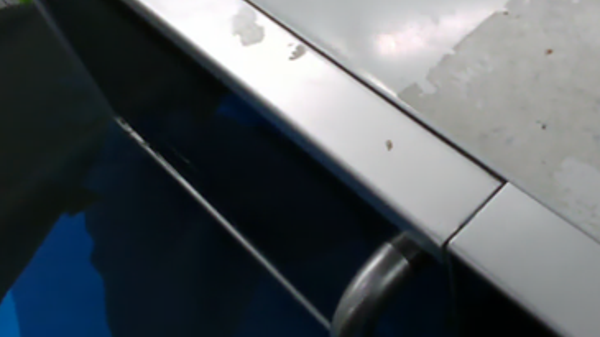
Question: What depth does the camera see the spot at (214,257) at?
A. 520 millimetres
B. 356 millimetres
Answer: A.

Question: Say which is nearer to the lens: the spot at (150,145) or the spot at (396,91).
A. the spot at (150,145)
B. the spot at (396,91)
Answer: B.

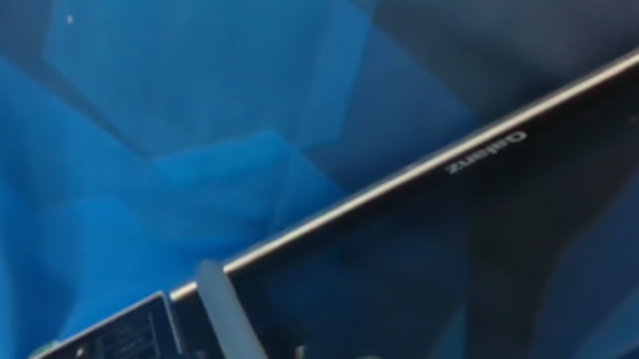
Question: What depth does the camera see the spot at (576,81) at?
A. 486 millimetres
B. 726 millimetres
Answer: A.

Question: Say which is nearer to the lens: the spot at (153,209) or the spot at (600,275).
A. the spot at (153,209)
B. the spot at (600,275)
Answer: B.

